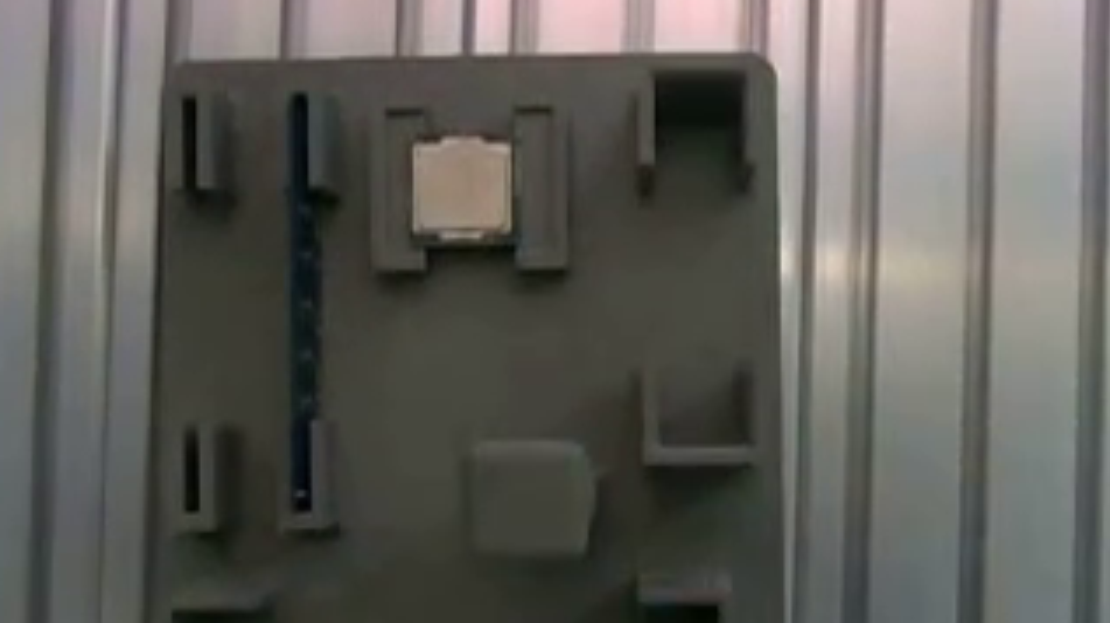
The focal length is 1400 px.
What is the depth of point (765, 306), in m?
0.473
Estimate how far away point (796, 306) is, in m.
0.483
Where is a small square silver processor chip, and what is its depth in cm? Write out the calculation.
Position in the image: (460, 173)
Endpoints: (462, 138), (462, 239)
Apparent size = 239 − 138 = 101 px
True size ≈ 3.4 cm
Depth = focal length × true size / apparent size = 1400 × 3.4 / 101 = 47.1 cm
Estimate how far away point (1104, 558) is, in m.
0.481
